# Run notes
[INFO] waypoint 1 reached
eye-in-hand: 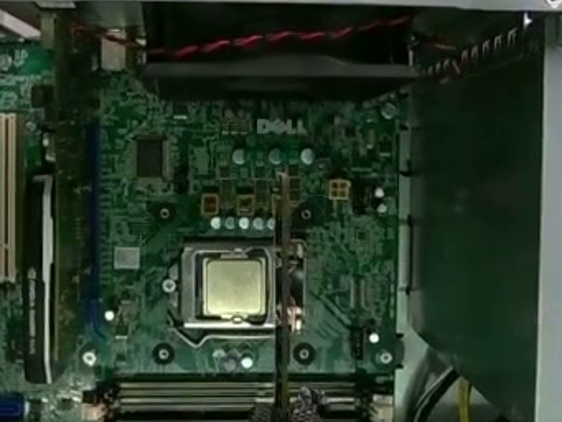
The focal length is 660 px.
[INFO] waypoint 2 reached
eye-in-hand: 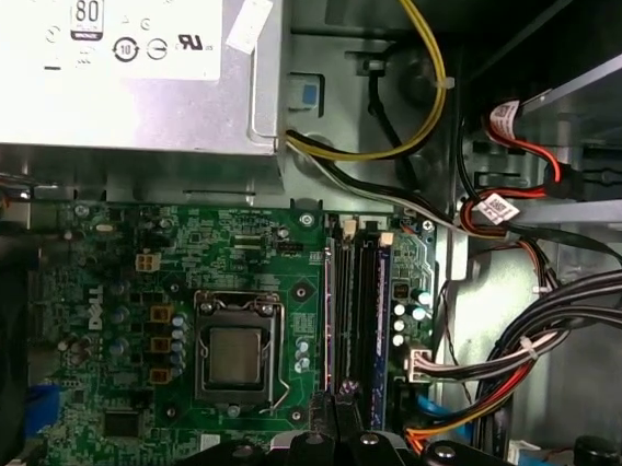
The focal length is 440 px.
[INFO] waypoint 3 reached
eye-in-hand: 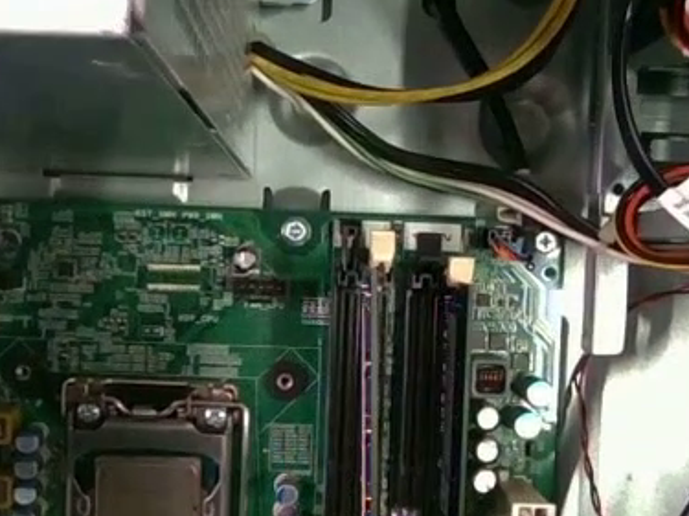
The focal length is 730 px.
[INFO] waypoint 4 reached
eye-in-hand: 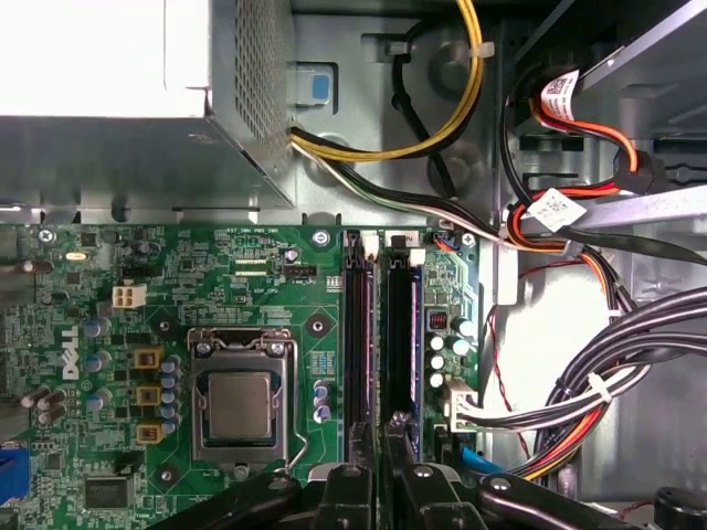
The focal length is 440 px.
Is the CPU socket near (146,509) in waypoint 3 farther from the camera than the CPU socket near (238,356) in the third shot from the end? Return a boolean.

False

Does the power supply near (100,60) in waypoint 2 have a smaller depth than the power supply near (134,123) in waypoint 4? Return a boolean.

False

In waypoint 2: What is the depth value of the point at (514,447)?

226mm.

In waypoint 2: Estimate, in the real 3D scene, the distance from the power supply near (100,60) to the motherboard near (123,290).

170mm.

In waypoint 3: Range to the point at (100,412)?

204mm.

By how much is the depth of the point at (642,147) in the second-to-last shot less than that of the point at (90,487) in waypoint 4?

57mm.

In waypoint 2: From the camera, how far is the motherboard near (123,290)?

253mm.

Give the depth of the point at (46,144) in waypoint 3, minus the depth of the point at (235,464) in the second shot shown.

61mm.

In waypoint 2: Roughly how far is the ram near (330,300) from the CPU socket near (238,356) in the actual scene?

63mm.

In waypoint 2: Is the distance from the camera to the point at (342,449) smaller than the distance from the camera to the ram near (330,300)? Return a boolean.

True

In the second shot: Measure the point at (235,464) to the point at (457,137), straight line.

225mm.

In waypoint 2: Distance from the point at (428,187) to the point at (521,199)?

70mm.

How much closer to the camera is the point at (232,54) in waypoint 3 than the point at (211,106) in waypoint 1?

187mm.

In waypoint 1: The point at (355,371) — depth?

359mm.

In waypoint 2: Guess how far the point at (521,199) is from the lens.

209mm.

